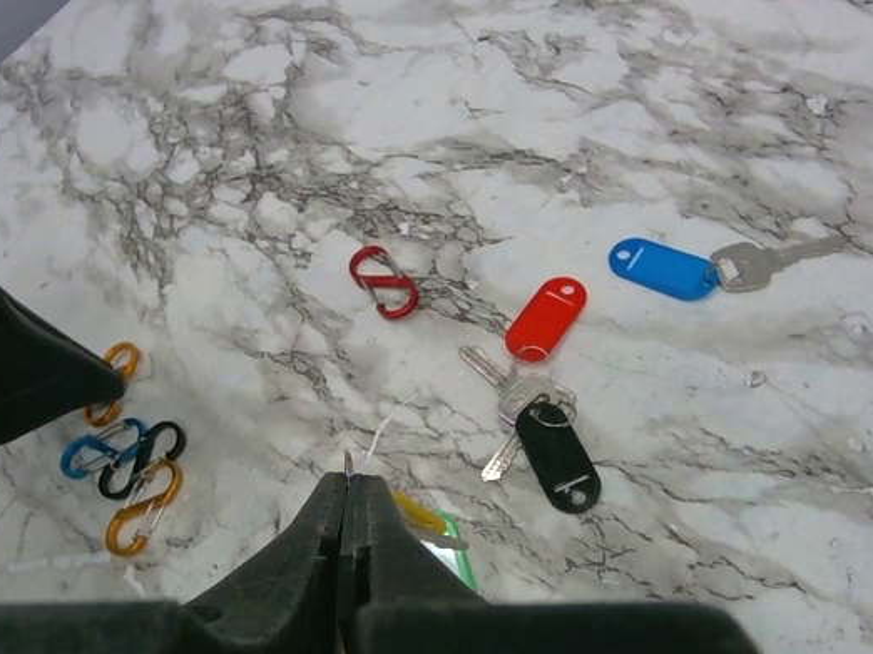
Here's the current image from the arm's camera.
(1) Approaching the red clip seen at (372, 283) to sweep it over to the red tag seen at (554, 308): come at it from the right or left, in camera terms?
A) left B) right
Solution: A
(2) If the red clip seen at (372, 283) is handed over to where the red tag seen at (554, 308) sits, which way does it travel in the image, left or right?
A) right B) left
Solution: A
